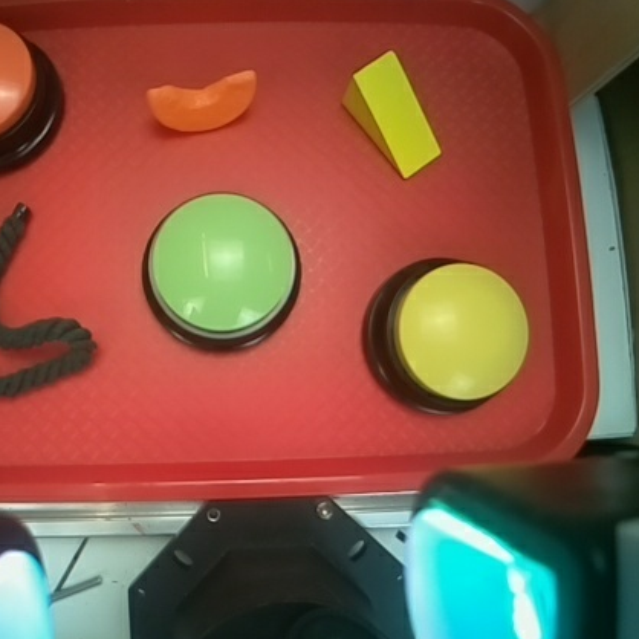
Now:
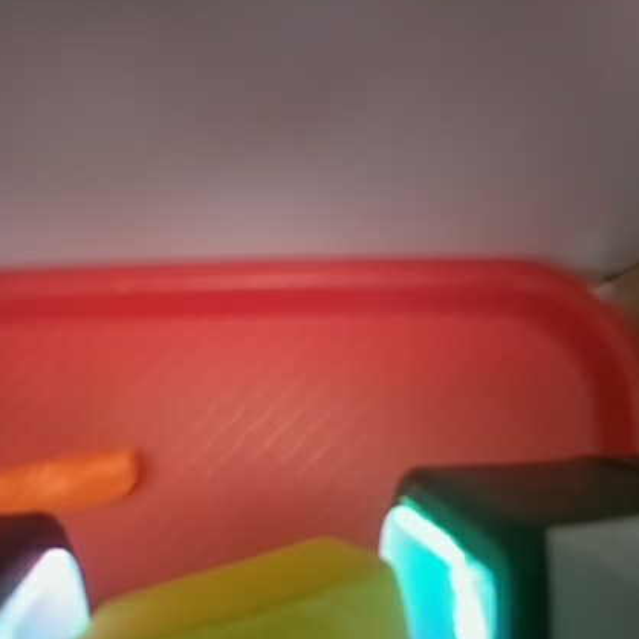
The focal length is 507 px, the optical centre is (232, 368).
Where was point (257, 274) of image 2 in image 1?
out of view
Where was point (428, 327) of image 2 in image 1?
[423, 28]
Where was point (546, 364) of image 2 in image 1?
[493, 53]
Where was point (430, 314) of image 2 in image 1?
[424, 20]
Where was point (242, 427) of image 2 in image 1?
[311, 83]
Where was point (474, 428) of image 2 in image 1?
[453, 87]
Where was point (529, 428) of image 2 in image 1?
[485, 89]
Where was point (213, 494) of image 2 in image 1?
[295, 124]
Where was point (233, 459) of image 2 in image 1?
[306, 102]
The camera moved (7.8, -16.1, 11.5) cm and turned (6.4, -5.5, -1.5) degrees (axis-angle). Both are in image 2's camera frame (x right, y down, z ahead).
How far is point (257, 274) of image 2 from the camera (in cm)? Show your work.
Same point in image 1: out of view, so can't triangulate
Depth ≈ 19.3 cm
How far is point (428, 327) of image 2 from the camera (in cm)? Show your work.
Same point in image 1: (423, 28)
Lens distortion: too large to triangulate
Depth ≈ 19.9 cm
